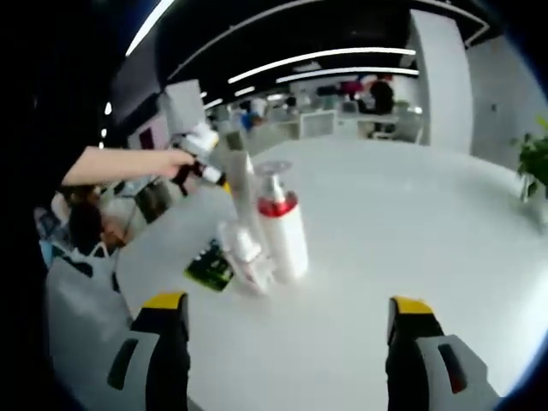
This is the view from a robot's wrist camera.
What's the front-to-back distance from pixel (254, 348) to pixel (161, 128), relative to the camera (centimeters)? A rough figure will do.
40 centimeters
how far pixel (275, 92) from pixel (254, 348)
(in centimeters) A rough figure will do.
498 centimeters
If I'm looking through this camera, how far away is pixel (275, 92) (centimeters)? A rough figure will do.
391 centimeters
How much distance separates the camera from pixel (358, 98) (centimeters)? A rough figure will do.
319 centimeters
Which object lies further away from the lens, pixel (420, 227) or pixel (348, 66)?
pixel (348, 66)
does pixel (235, 356) sit further than 35 centimeters away from the lens
Return a boolean.
false
